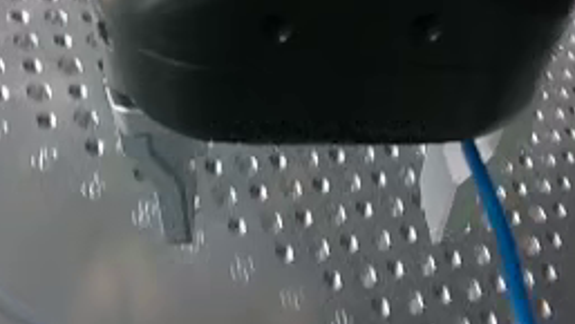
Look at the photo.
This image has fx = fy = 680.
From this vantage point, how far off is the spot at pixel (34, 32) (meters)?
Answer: 0.273 m.
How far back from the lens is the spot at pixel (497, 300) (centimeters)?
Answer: 26.6 cm.
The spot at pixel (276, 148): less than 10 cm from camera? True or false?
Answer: False.
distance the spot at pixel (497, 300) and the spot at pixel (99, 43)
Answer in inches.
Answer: 7.5 in.
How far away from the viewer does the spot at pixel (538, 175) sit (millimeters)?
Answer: 324 mm.
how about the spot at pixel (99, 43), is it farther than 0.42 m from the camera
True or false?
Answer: False.
